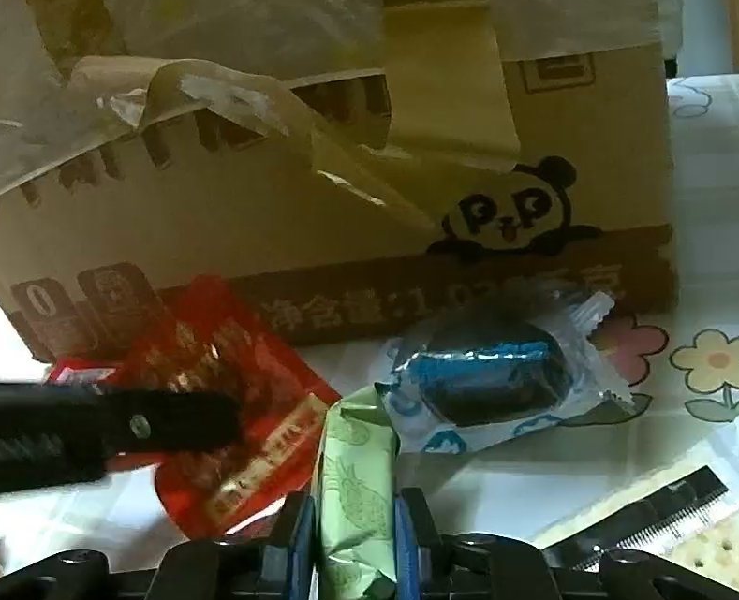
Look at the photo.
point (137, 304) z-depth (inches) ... 10.9
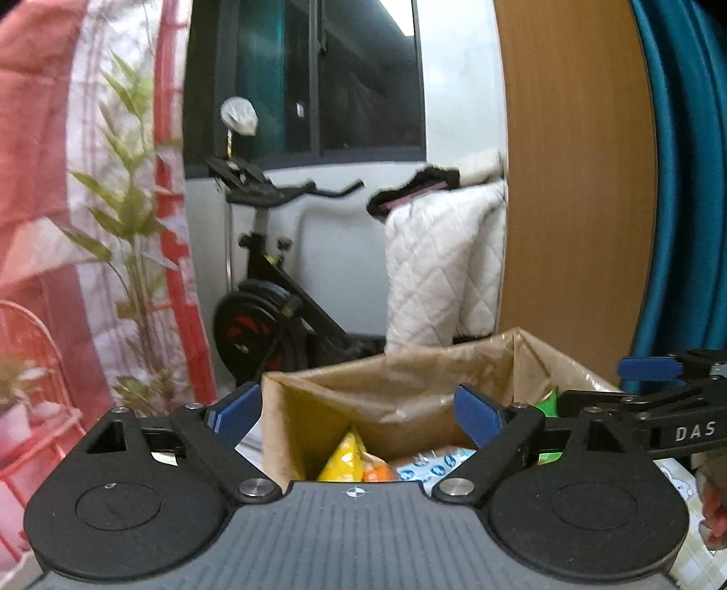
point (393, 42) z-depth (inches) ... 42.3
